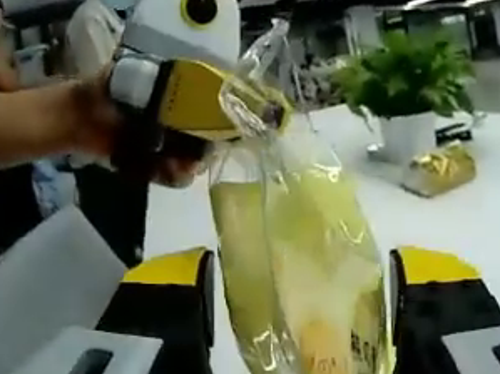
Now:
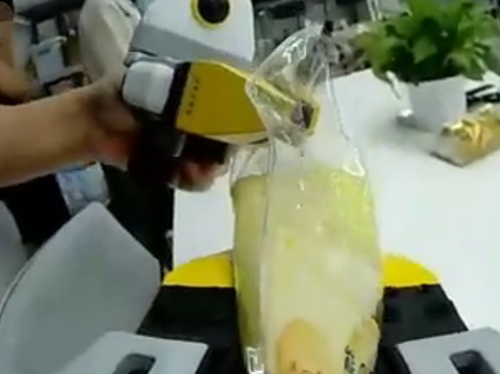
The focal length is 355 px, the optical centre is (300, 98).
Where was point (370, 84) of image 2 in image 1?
[344, 118]
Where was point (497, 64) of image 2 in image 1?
[468, 102]
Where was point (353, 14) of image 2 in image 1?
[333, 49]
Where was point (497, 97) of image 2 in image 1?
[467, 135]
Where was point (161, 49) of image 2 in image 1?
moved
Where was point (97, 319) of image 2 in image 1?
[66, 318]
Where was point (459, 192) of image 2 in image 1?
[423, 221]
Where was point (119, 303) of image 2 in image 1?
[88, 305]
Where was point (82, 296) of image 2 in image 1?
[53, 294]
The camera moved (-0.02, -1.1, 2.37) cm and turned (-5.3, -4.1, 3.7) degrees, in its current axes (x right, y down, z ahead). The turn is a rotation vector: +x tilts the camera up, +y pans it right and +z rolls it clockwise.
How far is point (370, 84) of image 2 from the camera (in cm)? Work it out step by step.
Match in image 1: (344, 118)
Lens distortion: small
With the camera's turn undone = (344, 118) rotated by (5.3, 4.1, -3.7) degrees = (370, 81)
Parallax in y = 81 − 84 = -3 px, too small to triangulate
Depth ≈ 163.8 cm
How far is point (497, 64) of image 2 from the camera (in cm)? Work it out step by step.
Match in image 1: (468, 102)
Lens distortion: too large to triangulate
Depth ≈ 74.9 cm
